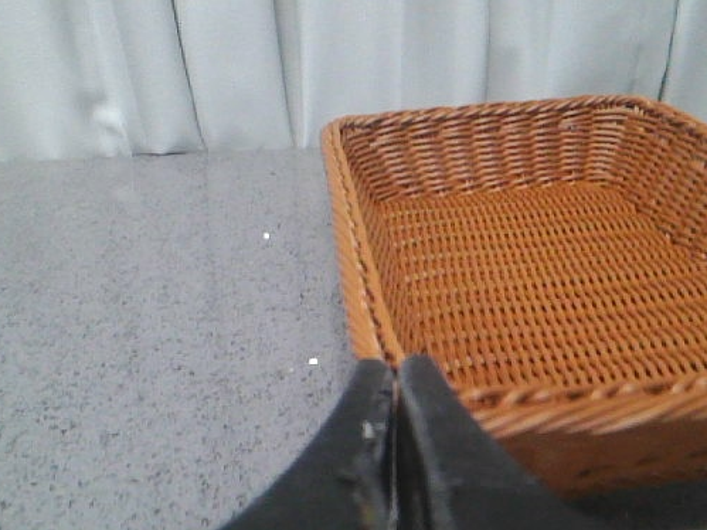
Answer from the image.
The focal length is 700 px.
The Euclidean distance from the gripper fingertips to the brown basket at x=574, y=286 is 0.274 m.
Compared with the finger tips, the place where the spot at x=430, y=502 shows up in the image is lower.
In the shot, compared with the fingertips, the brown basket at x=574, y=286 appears higher.
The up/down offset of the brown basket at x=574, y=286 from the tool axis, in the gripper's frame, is 0.081 m down.
